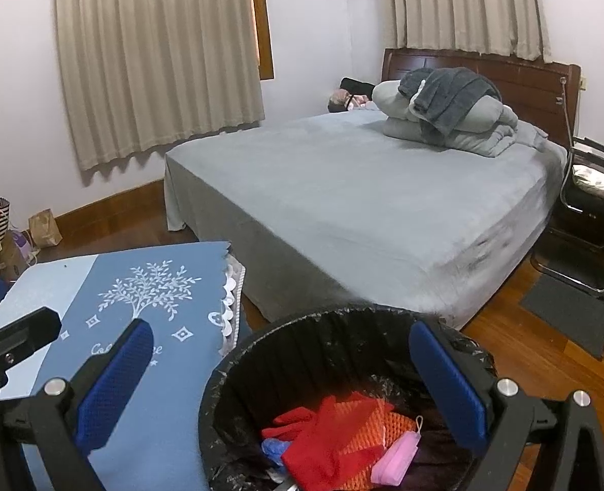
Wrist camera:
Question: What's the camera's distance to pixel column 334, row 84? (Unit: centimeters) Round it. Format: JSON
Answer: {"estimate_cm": 284}

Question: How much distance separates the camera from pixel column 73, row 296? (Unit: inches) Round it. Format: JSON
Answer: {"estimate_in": 20}

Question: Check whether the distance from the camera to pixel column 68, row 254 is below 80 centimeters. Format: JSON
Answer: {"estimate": false}

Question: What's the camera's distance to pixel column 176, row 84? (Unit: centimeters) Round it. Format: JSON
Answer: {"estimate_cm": 193}

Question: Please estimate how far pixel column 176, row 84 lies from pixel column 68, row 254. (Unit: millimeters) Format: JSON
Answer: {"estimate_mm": 1447}

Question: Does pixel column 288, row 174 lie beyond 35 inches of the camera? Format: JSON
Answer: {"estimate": true}

